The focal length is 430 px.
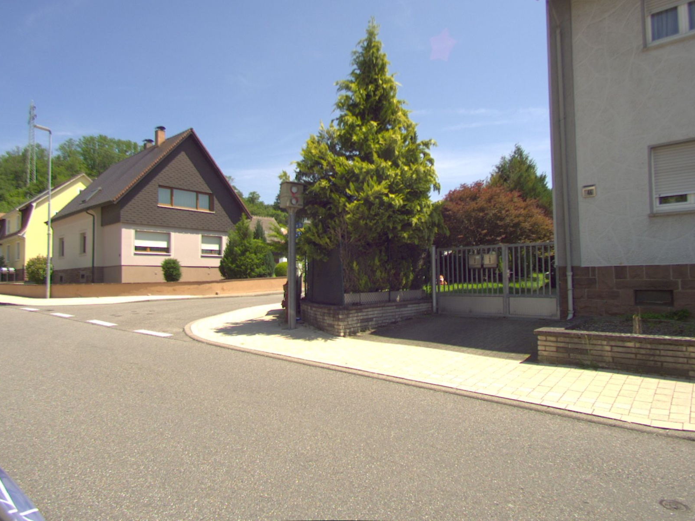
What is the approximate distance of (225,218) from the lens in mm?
29489

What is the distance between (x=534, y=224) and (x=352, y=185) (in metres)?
11.2

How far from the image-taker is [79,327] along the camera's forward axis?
11418 millimetres

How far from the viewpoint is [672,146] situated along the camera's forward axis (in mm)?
8066

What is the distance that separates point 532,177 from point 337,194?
1600cm

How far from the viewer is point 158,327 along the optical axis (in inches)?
449

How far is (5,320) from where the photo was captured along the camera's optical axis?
12897 mm

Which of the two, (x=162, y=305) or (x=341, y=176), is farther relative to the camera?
(x=162, y=305)

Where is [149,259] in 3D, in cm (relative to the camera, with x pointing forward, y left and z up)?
(2544, 1177, 3)

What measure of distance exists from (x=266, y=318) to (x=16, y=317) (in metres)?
8.56

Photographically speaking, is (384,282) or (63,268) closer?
(384,282)

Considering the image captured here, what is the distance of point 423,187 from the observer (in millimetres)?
9662

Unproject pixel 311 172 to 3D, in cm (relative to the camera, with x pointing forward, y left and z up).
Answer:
(948, 80, 187)

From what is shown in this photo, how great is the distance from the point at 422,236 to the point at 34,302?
18929mm

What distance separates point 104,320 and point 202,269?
609 inches

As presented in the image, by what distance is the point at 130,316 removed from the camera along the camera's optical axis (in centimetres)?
1358

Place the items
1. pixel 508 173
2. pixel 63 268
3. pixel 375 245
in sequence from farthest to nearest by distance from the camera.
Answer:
pixel 63 268 > pixel 508 173 > pixel 375 245

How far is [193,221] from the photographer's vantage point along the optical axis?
27.5 meters

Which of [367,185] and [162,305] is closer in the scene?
[367,185]

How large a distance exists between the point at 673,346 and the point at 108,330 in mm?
11276

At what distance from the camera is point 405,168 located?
8700mm

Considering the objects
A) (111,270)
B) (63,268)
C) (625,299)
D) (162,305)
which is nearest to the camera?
(625,299)

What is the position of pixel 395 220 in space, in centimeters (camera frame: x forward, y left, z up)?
(900, -98, 80)
